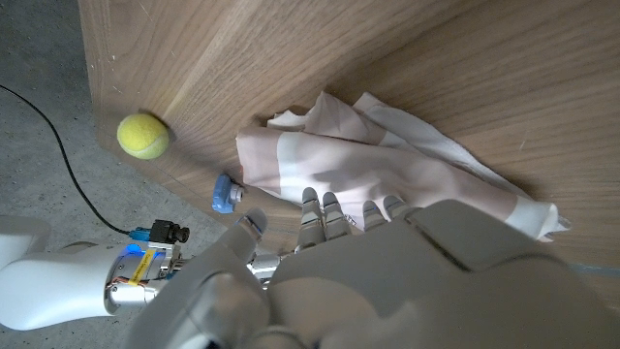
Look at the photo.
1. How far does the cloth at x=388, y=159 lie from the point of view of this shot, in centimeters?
Approximately 16.7 cm
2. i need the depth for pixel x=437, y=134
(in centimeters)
Approximately 17.3 cm
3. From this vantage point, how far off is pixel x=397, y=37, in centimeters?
Approximately 13.6 cm
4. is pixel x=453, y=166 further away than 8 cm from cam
Yes
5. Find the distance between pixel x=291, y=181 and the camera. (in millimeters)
Approximately 202 mm
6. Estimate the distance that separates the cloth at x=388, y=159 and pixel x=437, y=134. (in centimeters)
Approximately 4.6 cm
